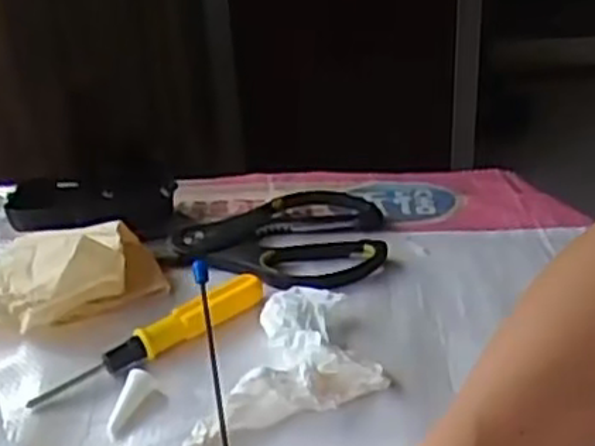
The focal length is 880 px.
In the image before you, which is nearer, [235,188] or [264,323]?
[264,323]

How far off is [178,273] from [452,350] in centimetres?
17.6

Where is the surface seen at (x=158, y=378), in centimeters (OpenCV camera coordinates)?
(-7.3, 8.3, 46.2)

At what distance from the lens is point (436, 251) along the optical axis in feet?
1.818

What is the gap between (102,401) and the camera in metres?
0.455

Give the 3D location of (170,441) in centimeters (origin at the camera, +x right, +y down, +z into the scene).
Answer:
(-6.3, 10.8, 43.1)

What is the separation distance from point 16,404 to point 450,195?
1.037 ft

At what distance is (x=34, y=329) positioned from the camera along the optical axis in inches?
19.39

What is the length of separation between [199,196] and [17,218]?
128 mm

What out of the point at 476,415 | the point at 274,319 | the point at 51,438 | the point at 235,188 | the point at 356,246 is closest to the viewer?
the point at 476,415

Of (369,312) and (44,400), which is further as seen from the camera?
(369,312)

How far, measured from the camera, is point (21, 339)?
491mm

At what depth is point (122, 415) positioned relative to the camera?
0.442 meters

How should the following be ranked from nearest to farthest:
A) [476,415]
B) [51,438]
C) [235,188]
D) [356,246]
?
[476,415]
[51,438]
[356,246]
[235,188]

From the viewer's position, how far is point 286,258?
543 mm

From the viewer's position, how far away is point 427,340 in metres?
0.485

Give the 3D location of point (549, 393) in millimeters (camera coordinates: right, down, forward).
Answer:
(106, 72, 374)

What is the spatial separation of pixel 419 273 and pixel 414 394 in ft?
0.342

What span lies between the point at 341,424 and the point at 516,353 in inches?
3.88

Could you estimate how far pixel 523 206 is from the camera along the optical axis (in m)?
0.590

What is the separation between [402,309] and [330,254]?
6.4 centimetres

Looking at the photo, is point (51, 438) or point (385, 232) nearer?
point (51, 438)

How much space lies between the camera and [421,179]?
626mm
